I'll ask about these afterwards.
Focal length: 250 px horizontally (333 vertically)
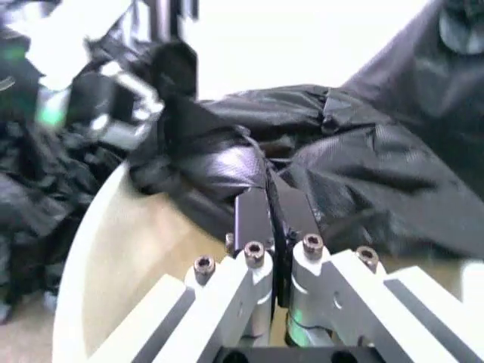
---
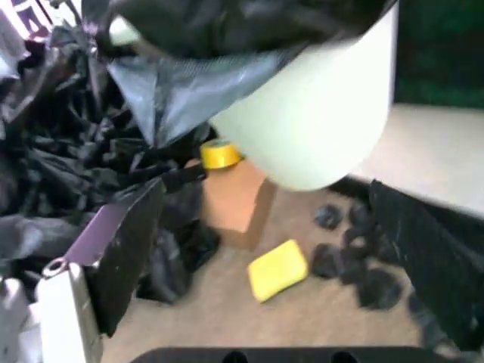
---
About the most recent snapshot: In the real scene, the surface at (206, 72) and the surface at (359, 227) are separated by 18.8 in, point to point.
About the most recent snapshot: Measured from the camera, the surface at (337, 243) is 20.5 in away.
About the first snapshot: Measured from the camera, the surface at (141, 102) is 7.8 in away.
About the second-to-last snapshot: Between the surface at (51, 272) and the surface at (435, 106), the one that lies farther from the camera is the surface at (51, 272).
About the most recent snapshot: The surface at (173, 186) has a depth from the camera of 27.9 in.
